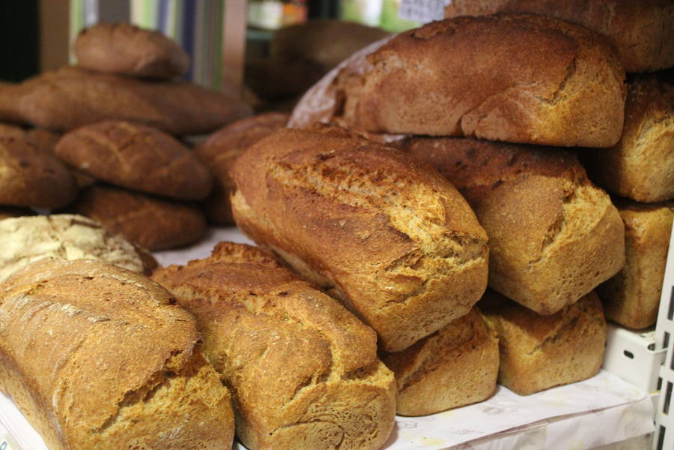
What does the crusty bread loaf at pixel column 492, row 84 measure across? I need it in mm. 98 mm
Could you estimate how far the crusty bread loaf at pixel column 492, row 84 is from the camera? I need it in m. 0.834 m
